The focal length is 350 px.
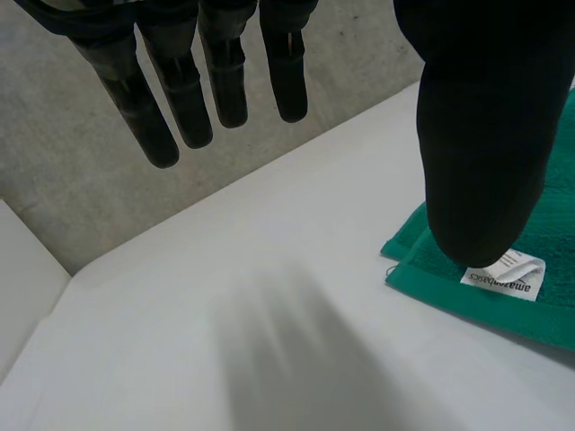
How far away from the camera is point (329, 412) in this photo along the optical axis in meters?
0.20

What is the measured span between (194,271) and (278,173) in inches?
9.80

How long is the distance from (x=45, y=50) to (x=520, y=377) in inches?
27.04

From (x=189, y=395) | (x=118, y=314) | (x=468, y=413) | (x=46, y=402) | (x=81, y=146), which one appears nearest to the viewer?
(x=468, y=413)

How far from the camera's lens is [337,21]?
2.149 ft

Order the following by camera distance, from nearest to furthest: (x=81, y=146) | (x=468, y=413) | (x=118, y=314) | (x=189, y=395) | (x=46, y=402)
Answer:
(x=468, y=413) → (x=189, y=395) → (x=46, y=402) → (x=118, y=314) → (x=81, y=146)

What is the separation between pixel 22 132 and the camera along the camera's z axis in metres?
0.55

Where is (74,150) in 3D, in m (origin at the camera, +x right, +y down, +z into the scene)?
(-0.359, -0.114, 0.586)

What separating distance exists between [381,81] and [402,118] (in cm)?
18.2

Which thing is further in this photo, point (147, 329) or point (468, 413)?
point (147, 329)

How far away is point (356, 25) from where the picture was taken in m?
0.67

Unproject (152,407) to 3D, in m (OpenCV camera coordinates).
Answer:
(-0.104, 0.145, 0.268)

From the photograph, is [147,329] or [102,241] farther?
[102,241]

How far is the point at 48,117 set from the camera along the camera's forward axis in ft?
1.83

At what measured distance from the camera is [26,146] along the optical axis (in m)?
0.56

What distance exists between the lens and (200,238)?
0.51 m

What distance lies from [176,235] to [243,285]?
0.26m

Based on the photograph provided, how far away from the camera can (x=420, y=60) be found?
72.9cm

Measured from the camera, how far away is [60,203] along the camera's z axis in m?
0.61

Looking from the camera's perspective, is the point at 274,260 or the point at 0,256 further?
the point at 0,256

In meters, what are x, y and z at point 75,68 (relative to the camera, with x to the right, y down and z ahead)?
(-0.334, -0.236, 0.550)

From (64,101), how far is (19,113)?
0.07 m

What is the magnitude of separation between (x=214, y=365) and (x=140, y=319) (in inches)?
6.04
